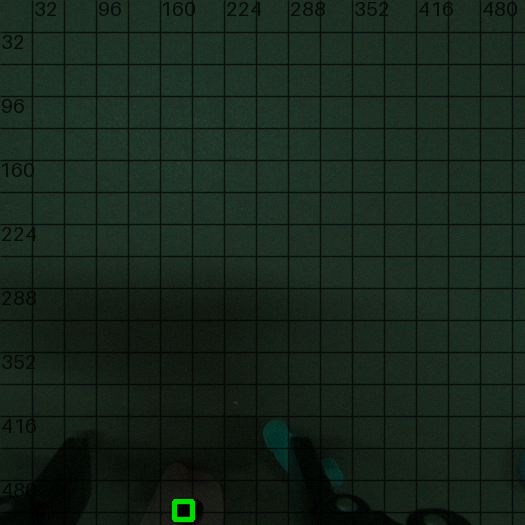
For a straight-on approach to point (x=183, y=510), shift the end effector 0.1 inches to the left and 0.8 inches down.
